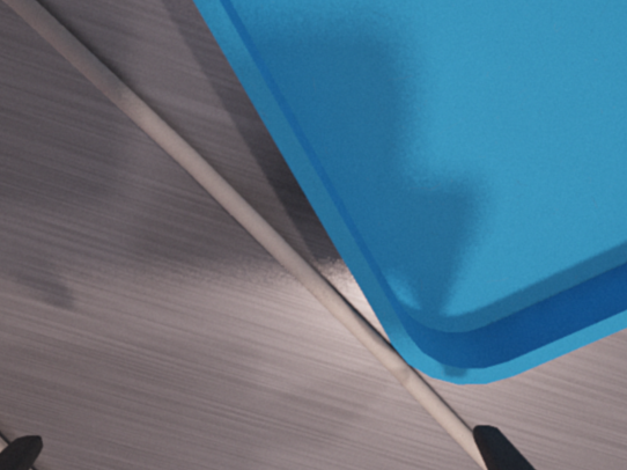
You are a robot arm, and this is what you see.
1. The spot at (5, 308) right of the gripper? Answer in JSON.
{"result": false}
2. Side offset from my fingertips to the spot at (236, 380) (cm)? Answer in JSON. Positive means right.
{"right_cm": -1.1}
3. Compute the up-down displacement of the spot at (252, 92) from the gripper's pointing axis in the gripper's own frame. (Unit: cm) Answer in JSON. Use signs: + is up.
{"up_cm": 7.4}
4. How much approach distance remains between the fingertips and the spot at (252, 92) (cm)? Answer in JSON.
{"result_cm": 1.5}
